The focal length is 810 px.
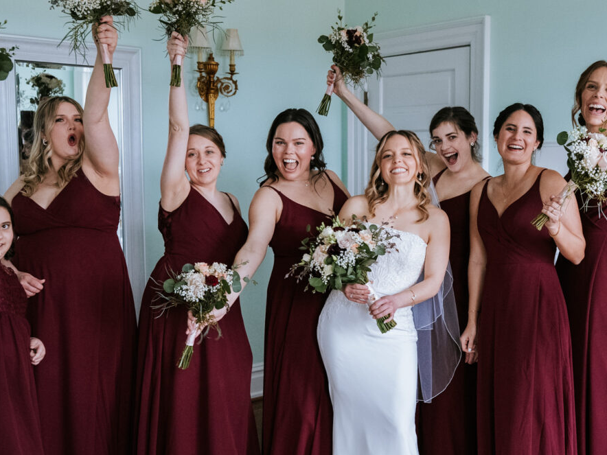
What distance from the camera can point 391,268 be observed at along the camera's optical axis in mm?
3434

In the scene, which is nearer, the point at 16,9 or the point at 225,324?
the point at 225,324

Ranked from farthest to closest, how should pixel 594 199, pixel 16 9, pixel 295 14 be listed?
pixel 295 14 → pixel 16 9 → pixel 594 199

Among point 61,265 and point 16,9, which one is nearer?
point 61,265

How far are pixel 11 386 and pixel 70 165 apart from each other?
113cm

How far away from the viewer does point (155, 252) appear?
5723mm

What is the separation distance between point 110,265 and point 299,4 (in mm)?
3367

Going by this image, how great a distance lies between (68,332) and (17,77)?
2000mm

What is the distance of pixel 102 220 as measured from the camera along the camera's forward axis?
12.4ft

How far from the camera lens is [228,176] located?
19.8 feet

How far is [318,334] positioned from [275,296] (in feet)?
1.11

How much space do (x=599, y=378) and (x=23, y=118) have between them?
142 inches

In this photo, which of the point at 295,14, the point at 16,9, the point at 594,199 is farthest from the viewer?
the point at 295,14

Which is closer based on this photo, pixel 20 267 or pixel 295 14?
pixel 20 267

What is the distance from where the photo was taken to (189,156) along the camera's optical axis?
12.3ft

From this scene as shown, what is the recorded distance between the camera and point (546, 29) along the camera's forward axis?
208 inches

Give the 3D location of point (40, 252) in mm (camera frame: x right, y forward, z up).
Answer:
(-1169, 3731, -117)

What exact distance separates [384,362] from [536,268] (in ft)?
2.53

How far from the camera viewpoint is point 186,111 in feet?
11.7

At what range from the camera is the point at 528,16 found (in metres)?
5.39

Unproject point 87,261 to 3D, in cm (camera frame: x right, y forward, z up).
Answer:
(-97, 375, -16)

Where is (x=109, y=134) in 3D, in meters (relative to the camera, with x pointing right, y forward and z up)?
(-0.85, 3.69, 0.41)

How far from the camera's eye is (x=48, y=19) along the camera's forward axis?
5.14 metres
